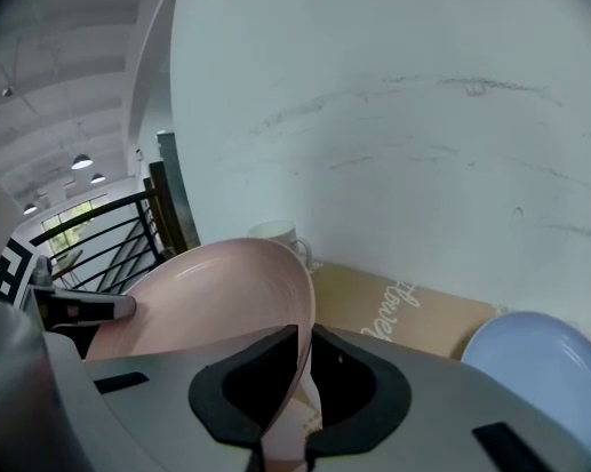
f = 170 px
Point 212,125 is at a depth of 44 centimetres.
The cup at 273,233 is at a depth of 27 centimetres.
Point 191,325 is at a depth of 16 centimetres.
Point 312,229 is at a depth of 34 centimetres.
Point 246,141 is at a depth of 38 centimetres.
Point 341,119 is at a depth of 23 centimetres.
